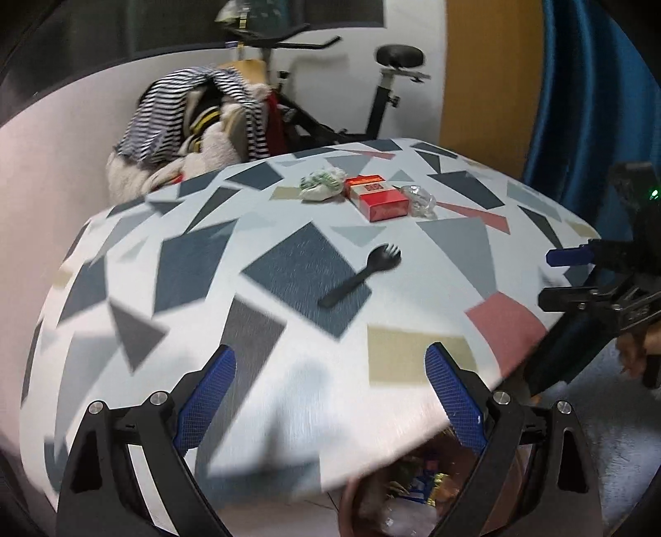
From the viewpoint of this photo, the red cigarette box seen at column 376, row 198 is 30cm away.
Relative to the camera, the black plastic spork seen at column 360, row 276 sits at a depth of 24cm.
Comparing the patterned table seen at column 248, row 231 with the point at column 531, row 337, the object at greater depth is the patterned table seen at column 248, row 231.
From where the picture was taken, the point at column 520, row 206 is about 34cm away.
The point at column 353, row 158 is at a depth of 49cm.
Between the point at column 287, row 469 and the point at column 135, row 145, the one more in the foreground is the point at column 287, row 469.
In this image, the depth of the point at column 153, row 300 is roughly 22cm.
